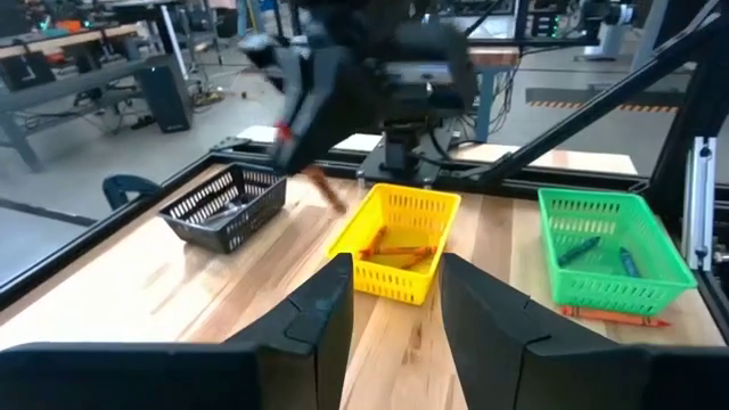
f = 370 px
(1) Which way should I slide the crop box to centre the orange crayon, right or left?
Solution: Right
(2) Gust hitting the orange crayon on its centre-facing side: would it move right or left in the photo?
Solution: Right
